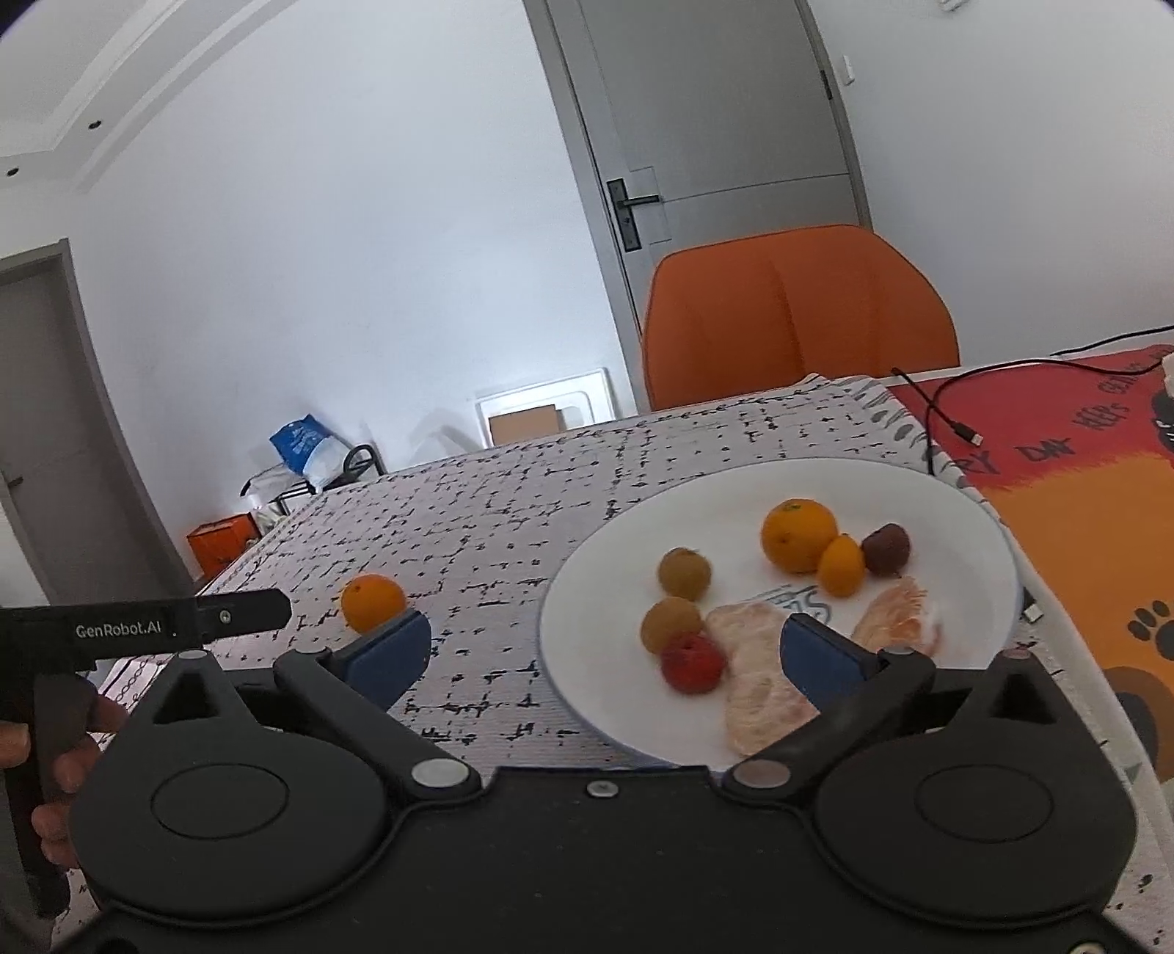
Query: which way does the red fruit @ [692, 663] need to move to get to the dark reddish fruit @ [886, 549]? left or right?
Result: right
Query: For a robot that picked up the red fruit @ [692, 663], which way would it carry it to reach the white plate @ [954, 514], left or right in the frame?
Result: right
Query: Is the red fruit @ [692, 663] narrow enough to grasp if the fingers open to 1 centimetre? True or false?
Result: false
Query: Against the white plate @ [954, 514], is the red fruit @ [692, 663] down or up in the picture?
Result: down
